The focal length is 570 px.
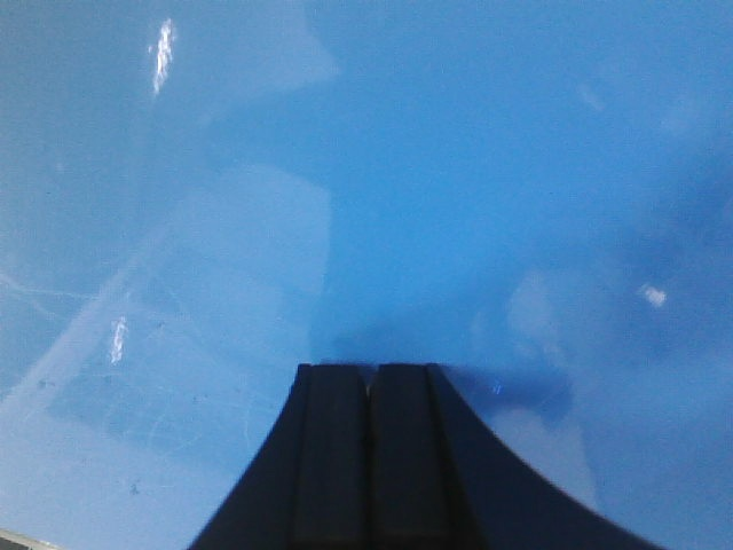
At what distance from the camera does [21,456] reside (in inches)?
5.26

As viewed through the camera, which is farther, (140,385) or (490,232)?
(140,385)

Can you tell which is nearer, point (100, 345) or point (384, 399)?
point (384, 399)

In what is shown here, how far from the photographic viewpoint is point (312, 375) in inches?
4.20

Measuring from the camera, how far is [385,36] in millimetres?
93

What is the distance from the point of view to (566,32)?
9.0cm

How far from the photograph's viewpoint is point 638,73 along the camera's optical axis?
92mm

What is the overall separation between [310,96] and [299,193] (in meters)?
0.018

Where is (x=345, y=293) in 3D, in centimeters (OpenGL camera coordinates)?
(-0.4, -0.7, -11.0)

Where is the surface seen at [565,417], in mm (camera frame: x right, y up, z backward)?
(42, -33, -119)

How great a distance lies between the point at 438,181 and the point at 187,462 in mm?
86

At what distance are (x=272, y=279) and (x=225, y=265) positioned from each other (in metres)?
0.010

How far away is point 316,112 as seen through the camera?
10.0 centimetres

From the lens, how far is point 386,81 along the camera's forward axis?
0.098m

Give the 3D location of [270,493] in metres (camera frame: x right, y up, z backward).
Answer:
(-0.012, -0.031, -0.074)

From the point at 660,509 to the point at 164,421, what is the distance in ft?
0.362

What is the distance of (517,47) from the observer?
0.302ft

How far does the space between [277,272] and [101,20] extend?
5.2 centimetres

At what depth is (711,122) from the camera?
0.094 m

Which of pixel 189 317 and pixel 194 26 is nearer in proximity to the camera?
pixel 194 26

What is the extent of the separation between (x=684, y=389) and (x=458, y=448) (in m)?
0.060
